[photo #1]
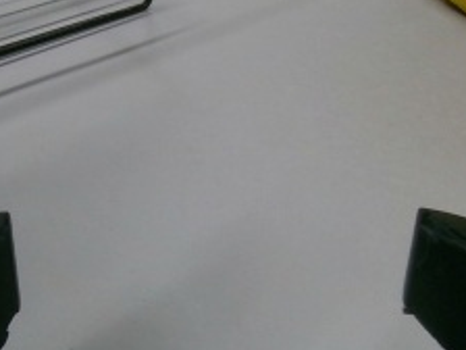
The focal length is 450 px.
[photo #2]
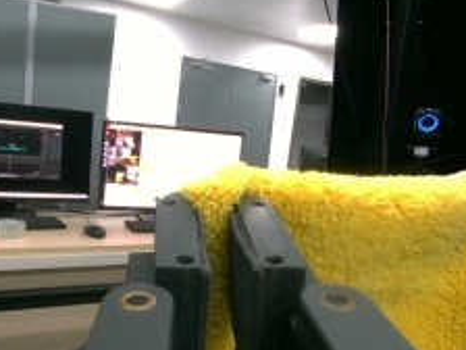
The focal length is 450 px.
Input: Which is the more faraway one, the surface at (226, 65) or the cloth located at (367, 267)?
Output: the surface at (226, 65)
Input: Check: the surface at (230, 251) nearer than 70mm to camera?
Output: nope
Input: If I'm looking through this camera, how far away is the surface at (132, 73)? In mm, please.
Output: 4658mm
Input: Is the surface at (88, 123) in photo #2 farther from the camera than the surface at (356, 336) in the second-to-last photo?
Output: yep
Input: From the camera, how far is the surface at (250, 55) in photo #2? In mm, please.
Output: 5598mm
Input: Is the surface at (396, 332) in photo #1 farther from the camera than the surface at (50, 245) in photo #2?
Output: nope
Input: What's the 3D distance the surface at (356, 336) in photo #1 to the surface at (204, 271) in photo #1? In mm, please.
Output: 56mm
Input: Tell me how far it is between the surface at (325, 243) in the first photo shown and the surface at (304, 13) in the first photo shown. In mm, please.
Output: 170mm
